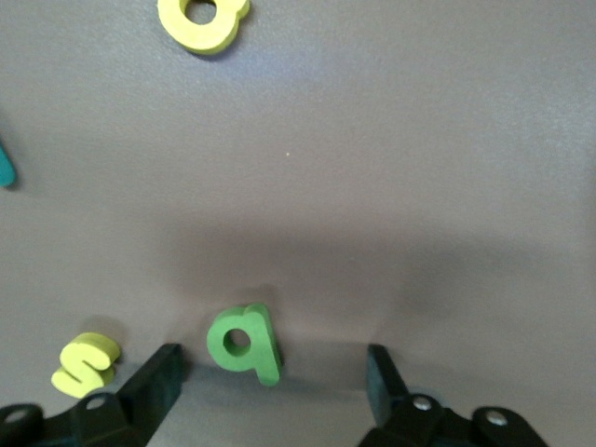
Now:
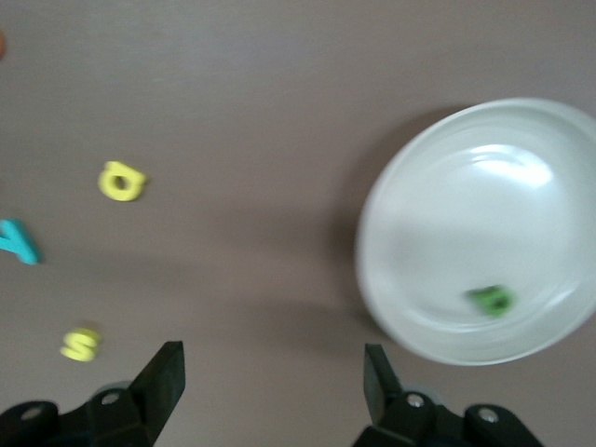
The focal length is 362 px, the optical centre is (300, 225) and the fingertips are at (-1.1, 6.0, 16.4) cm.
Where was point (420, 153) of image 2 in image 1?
out of view
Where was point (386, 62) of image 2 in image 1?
out of view
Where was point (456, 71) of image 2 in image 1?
out of view
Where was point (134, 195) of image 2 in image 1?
[222, 39]
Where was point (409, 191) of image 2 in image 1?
out of view
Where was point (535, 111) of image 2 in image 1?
out of view
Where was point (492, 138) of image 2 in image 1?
out of view
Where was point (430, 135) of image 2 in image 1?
out of view
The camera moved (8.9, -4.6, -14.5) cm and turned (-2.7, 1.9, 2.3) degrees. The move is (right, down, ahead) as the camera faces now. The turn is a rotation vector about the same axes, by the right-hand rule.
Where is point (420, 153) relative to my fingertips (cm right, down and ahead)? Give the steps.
In image 1: out of view, so can't triangulate
Depth by eye ≈ 24.9 cm
Right of the camera = (x − centre x) × depth ÷ focal length = (420 − 300) × 24.9 ÷ 362 = 8.3 cm
Down from the camera = (y − centre y) × depth ÷ focal length = (153 − 225) × 24.9 ÷ 362 = -5.0 cm
From the fingertips = (right, down, depth) − fingertips = (8.3, -5.0, 24.9) − (-1.1, 6.0, 16.4) = (9.4, -11.0, 8.5) cm
Would the fingertips close on that exact spot? no
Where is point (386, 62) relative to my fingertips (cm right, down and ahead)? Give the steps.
In image 1: out of view, so can't triangulate
Depth by eye ≈ 24.6 cm
Right of the camera = (x − centre x) × depth ÷ focal length = (386 − 300) × 24.6 ÷ 362 = 5.8 cm
Down from the camera = (y − centre y) × depth ÷ focal length = (62 − 225) × 24.6 ÷ 362 = -11.1 cm
From the fingertips = (right, down, depth) − fingertips = (5.8, -11.1, 24.6) − (-1.1, 6.0, 16.4) = (6.9, -17.1, 8.2) cm
Would the fingertips close on that exact spot? no
